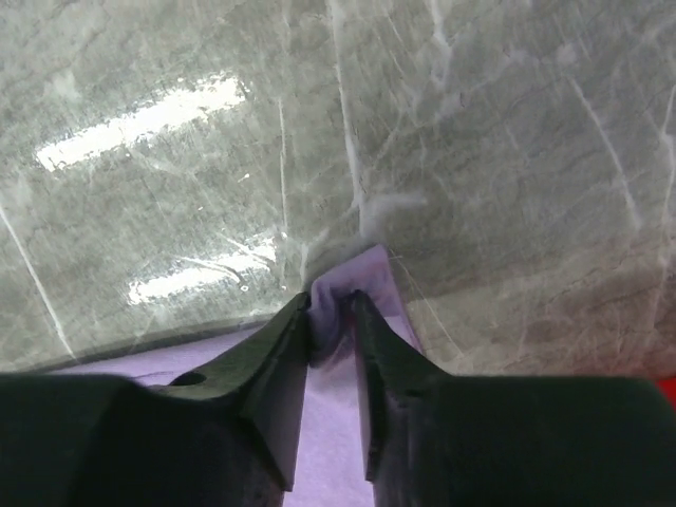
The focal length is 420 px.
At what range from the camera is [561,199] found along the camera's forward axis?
0.435 feet

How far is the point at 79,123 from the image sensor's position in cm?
12.2

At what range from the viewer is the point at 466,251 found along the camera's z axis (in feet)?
0.465

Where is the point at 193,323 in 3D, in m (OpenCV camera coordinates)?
(-0.058, 0.027, 0.157)

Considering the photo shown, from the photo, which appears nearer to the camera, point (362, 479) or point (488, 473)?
point (488, 473)

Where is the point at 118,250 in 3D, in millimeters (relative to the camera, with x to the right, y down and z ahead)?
(-78, 0, 142)

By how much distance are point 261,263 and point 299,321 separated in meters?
0.033

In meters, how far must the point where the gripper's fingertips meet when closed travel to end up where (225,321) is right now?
0.042

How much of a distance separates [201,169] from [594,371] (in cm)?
16.8

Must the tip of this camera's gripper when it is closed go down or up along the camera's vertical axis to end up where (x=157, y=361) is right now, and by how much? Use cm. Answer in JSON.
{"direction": "down", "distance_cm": 2.5}

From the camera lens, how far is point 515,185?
0.428 feet

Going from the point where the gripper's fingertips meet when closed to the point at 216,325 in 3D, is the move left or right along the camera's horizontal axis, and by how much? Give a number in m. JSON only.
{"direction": "left", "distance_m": 0.044}

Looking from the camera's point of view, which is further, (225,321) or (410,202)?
(225,321)

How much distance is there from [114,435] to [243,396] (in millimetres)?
30

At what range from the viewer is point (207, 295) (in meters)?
0.151

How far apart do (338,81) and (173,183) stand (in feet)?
0.198

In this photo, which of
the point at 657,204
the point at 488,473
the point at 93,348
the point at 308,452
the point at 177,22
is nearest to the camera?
the point at 488,473

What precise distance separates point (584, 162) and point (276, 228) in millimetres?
99

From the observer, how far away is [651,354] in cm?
16.3

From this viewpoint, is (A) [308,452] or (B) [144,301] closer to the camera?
(B) [144,301]

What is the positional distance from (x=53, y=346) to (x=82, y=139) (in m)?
0.089

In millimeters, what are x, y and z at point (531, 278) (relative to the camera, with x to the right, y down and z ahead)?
(66, 10, 147)

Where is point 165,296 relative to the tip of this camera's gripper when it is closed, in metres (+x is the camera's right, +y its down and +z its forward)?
(-0.061, -0.002, 0.002)

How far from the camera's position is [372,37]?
0.365ft

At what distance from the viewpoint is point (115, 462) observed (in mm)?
35

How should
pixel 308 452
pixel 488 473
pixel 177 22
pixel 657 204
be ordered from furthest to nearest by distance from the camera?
pixel 308 452 > pixel 657 204 > pixel 177 22 > pixel 488 473

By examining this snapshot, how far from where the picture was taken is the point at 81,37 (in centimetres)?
11.1
